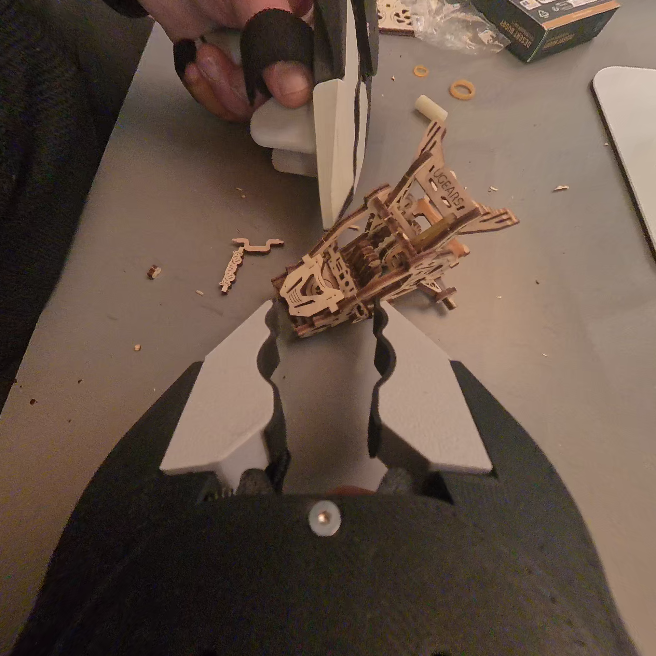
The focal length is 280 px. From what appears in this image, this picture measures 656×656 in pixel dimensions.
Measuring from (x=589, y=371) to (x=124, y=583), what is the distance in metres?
0.221

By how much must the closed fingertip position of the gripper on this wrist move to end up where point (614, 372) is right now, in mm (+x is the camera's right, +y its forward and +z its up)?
(169, 10, -41)

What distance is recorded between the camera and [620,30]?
27.3 centimetres

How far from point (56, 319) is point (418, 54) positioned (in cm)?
35.4

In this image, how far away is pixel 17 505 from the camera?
0.130 meters

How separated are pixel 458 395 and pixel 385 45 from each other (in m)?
0.329

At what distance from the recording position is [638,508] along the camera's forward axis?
14.0 cm

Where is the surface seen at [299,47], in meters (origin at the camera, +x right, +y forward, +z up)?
(-0.014, 0.131, 0.133)

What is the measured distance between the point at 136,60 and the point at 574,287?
1.297 ft

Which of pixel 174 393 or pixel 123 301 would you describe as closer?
pixel 174 393

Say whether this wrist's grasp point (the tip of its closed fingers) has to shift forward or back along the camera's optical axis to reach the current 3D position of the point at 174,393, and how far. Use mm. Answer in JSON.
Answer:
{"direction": "back", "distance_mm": 74}

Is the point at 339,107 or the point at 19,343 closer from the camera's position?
the point at 339,107

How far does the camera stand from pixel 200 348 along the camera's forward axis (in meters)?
0.158

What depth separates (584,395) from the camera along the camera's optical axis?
0.158 meters

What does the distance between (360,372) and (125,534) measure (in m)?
0.122

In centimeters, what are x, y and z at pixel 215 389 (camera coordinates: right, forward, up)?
(-3.3, 8.0, -1.8)

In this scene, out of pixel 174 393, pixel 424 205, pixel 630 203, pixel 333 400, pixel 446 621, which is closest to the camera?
pixel 446 621

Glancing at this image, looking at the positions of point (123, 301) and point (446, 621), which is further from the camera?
point (123, 301)

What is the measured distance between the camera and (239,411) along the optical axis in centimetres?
7.4

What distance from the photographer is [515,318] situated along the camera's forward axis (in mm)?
172

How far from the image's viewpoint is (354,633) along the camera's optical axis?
0.038 meters

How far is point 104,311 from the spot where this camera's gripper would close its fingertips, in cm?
13.3

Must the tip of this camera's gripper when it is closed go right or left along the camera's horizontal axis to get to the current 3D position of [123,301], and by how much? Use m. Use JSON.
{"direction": "left", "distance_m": 0.123}

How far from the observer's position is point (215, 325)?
0.534 feet

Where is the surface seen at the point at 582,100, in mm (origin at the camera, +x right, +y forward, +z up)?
(221, 239, 197)

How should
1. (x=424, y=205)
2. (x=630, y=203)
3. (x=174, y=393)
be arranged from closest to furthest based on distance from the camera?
1. (x=174, y=393)
2. (x=424, y=205)
3. (x=630, y=203)

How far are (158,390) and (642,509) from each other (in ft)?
0.849
